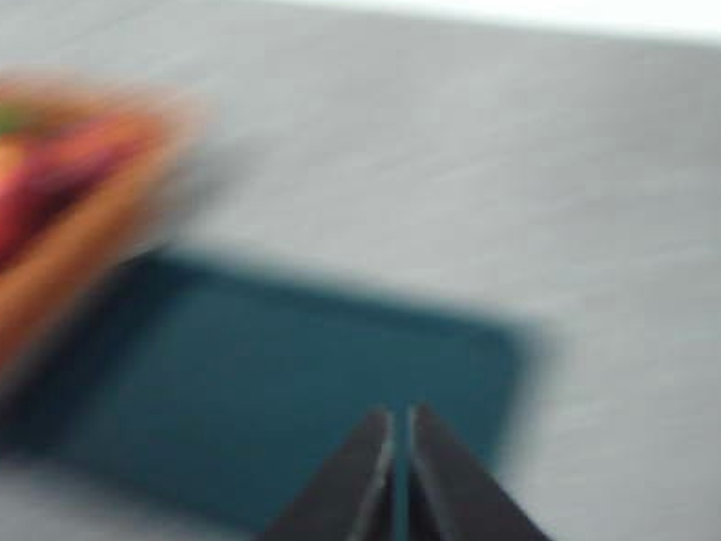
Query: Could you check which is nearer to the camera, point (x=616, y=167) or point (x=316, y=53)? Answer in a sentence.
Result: Point (x=616, y=167) sits closer.
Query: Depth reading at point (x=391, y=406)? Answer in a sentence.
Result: Its depth is about 17.0 in.
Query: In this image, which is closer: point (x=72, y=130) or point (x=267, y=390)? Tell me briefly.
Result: Looks like point (x=267, y=390).
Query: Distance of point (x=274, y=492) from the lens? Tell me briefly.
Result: About 15.8 in from the camera.
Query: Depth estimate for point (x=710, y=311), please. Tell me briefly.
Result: Maybe 18.1 in.
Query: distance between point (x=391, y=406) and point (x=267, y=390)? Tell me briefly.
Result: Straight line: 2.7 in.
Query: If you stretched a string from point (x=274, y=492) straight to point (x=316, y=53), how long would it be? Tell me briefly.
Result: Somewhere around 16.9 in.
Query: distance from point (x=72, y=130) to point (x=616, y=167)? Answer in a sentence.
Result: I get 14.2 in.
